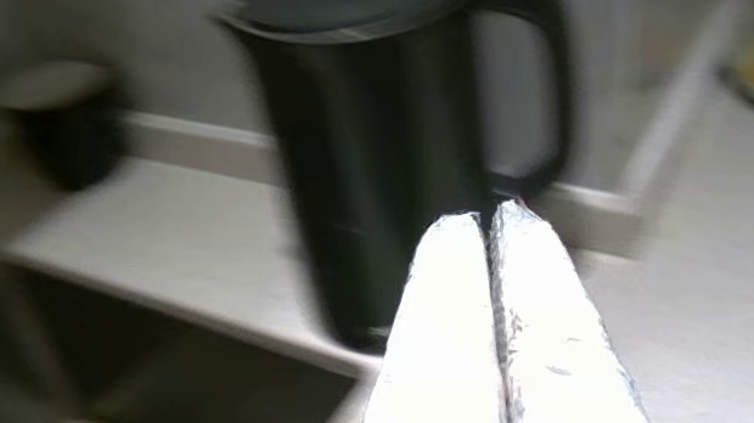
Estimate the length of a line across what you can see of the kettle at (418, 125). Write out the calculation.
Physical span: about 17.7 cm
Edge pixels: (285, 174), (571, 69)
Span in pixels = sqrt((571 - 285)^2 + (174 - 69)^2) = 305 px
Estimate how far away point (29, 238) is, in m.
0.690
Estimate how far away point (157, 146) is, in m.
0.744
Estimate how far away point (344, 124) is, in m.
0.428
